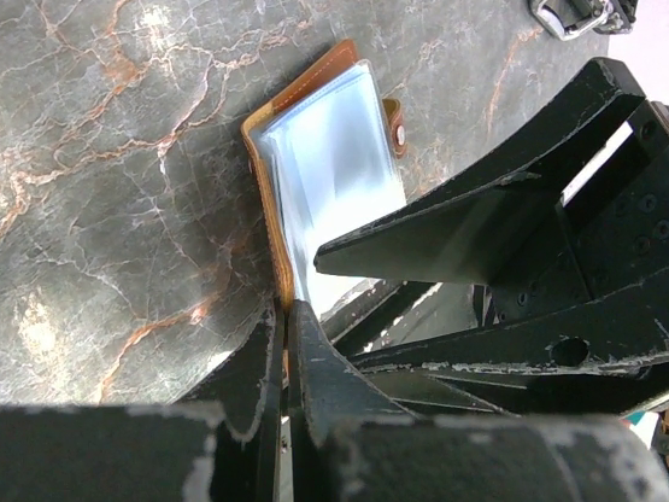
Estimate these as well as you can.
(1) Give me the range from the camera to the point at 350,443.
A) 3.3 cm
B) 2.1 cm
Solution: A)
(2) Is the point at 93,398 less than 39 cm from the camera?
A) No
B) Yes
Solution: B)
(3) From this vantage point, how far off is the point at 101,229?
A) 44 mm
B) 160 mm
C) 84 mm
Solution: B)
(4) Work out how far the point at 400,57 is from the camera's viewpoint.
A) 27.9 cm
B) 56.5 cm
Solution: A)
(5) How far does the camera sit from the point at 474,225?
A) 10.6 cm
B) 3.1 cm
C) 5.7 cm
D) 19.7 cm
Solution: D)
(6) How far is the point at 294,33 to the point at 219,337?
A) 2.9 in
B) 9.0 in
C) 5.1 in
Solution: C)
